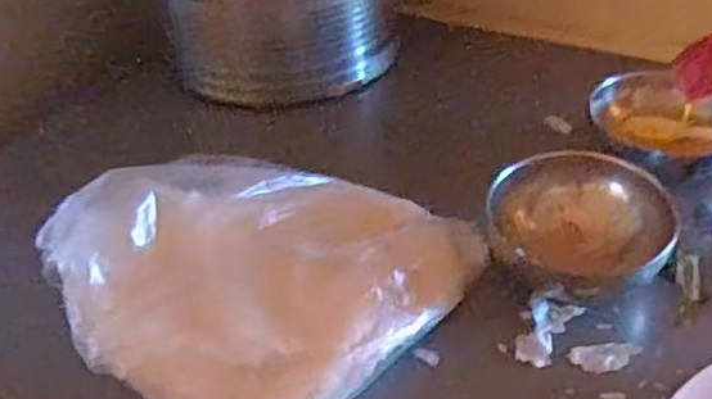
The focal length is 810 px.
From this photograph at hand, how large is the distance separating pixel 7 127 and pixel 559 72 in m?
0.474

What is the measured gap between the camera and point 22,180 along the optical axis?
0.689 m

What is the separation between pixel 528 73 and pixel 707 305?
30.1 cm

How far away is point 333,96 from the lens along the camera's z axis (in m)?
0.716

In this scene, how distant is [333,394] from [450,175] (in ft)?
1.123

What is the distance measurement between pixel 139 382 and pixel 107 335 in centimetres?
3.6

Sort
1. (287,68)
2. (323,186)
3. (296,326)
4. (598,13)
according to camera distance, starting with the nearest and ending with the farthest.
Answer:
1. (296,326)
2. (323,186)
3. (287,68)
4. (598,13)

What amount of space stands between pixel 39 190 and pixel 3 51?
4.58 inches

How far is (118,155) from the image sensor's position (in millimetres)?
709

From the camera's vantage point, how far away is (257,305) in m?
0.471

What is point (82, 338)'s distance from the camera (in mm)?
466

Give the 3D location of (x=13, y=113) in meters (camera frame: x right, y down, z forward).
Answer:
(-0.282, -0.071, 0.682)

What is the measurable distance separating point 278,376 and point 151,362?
0.070 meters

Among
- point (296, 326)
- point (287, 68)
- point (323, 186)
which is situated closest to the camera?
point (296, 326)

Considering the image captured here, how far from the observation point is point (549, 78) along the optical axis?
72.2 cm

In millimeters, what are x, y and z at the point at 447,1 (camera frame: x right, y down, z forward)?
(100, -214, 878)

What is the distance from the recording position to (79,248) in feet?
1.614

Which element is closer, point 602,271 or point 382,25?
point 602,271

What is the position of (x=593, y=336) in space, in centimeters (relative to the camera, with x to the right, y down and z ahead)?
(14.2, 8.3, 47.9)

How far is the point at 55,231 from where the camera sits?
19.61 inches

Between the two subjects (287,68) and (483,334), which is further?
(287,68)

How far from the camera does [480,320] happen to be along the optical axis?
49.4 cm

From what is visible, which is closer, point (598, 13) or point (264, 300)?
point (264, 300)
